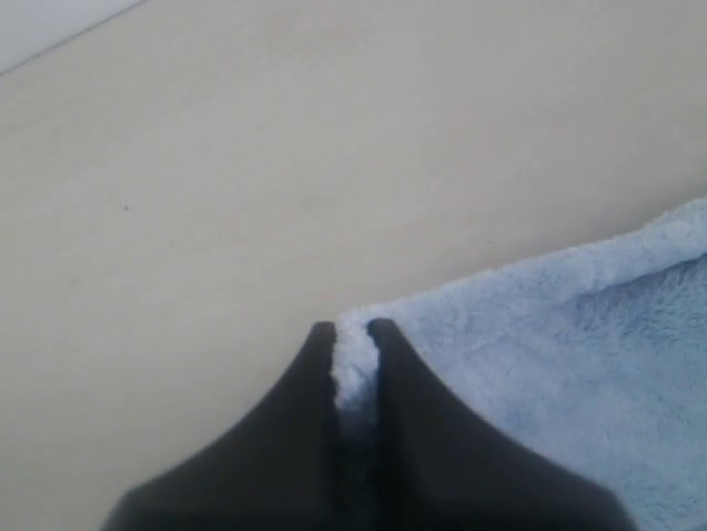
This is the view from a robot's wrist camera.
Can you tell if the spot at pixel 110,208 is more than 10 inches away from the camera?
Yes
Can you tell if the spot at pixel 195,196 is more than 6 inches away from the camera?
Yes
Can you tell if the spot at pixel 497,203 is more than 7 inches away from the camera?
Yes
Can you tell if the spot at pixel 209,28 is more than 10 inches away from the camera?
Yes
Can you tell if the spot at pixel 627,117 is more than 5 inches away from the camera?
Yes
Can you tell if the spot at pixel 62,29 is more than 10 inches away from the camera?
Yes
